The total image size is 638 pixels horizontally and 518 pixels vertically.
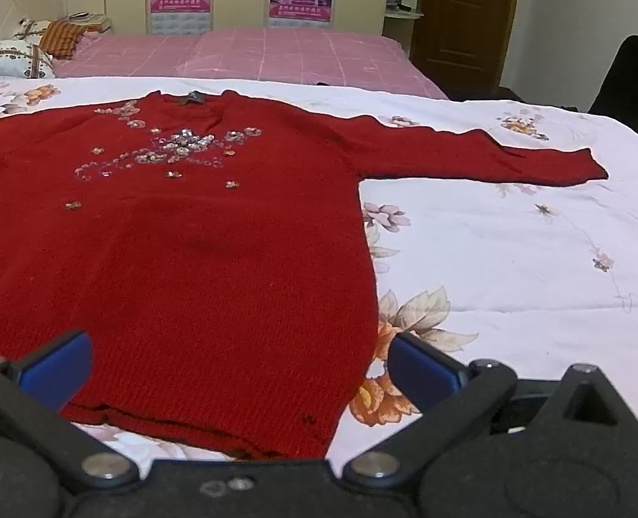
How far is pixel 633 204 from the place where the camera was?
52.2 centimetres

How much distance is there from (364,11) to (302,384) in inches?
107.26

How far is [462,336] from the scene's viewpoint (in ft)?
1.099

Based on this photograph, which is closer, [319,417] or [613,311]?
[319,417]

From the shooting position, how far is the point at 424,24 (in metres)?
2.923

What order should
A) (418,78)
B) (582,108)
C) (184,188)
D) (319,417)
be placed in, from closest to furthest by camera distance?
(319,417)
(184,188)
(418,78)
(582,108)

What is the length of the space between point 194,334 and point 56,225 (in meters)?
0.191

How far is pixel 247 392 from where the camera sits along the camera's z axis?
271 millimetres

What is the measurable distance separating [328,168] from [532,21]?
10.626 ft

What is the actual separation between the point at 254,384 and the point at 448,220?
276 millimetres

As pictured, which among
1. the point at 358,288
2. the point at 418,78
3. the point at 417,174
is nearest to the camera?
the point at 358,288

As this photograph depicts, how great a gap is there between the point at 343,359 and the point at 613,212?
1.447 ft

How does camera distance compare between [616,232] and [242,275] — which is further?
[616,232]

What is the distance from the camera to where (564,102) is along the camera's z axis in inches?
102.51

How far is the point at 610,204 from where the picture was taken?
518mm

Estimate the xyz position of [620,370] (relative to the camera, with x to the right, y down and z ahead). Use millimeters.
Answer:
(258, 95, 317)

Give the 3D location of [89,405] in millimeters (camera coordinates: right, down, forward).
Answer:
(-136, 92, 244)

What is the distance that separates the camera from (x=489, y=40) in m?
3.024

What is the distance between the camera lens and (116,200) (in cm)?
41.3

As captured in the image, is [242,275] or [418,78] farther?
[418,78]

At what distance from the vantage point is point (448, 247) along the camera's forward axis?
0.423 meters

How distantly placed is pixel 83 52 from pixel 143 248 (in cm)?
190.7

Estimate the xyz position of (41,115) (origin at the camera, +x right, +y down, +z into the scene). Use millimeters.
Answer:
(-401, -210, 555)
